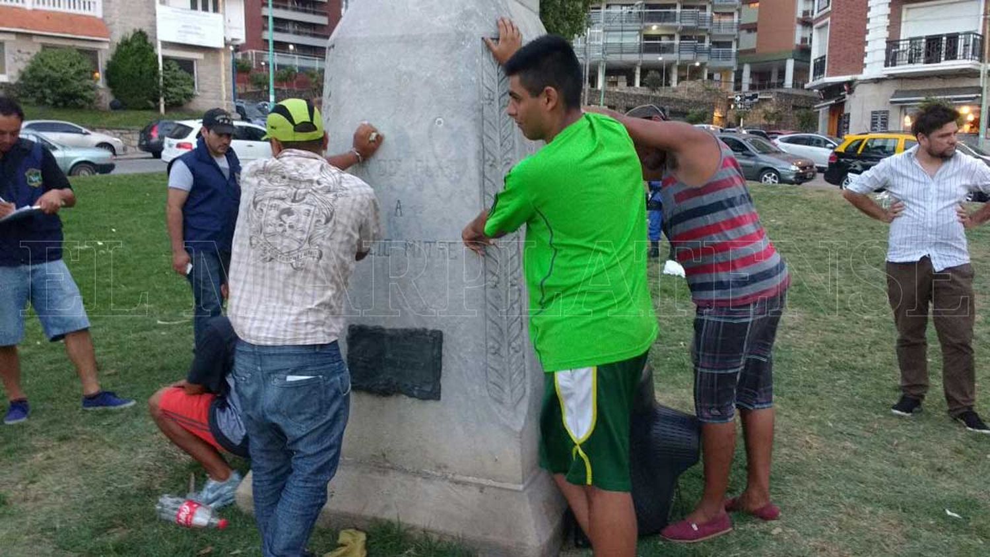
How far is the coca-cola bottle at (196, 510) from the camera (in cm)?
369.7
